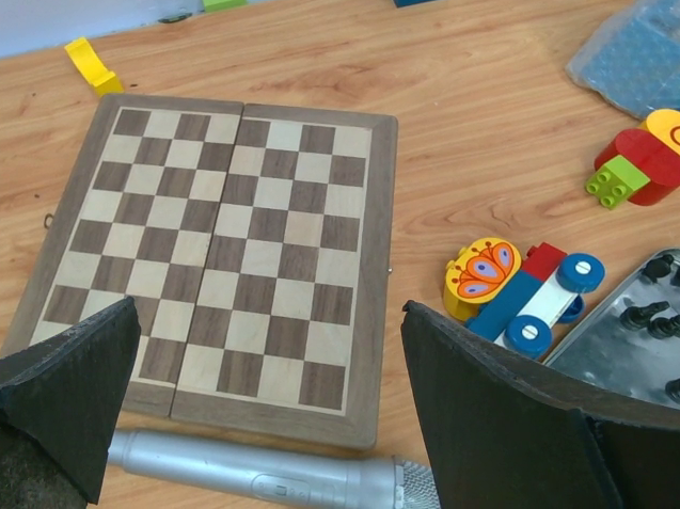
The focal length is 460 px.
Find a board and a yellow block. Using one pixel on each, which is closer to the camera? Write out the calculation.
Board: pixel (223, 220), depth ≈ 38.7 cm
Yellow block: pixel (484, 266), depth ≈ 34.6 cm
Compare the depths: 34.6 < 38.7
Answer: yellow block
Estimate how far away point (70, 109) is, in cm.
48.3
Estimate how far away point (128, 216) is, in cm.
39.5
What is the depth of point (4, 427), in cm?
7.4
